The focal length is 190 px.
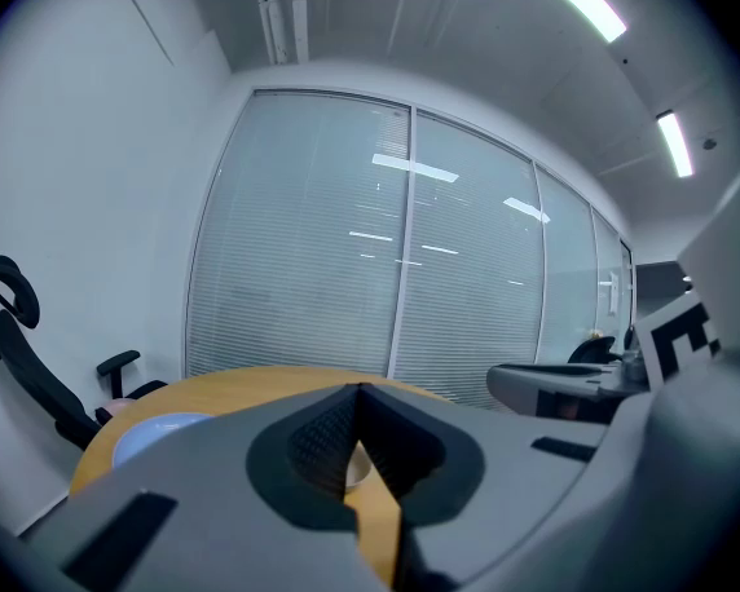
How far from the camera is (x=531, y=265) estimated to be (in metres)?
1.08

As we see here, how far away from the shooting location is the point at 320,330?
0.86 metres

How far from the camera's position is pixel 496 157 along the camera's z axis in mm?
1027

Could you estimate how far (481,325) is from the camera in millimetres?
1006

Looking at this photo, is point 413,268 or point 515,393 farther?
point 413,268

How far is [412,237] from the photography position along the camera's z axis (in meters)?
0.92

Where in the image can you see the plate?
[154,433]

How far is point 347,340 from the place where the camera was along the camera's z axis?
0.88 meters

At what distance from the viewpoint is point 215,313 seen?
29.78 inches

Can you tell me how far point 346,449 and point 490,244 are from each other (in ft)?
4.00

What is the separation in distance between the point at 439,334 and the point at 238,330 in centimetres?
97.1

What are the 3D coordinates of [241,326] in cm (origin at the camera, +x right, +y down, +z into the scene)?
(-59.0, 14.3, 78.4)

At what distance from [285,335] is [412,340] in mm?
598

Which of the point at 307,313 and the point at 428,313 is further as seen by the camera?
the point at 428,313

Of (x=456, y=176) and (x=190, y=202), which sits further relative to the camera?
(x=456, y=176)

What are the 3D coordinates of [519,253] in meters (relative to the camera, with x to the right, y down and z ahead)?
(0.940, -0.258, 1.055)

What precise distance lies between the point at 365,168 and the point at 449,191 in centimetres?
47.1

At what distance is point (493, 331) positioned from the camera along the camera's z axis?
1.02 m
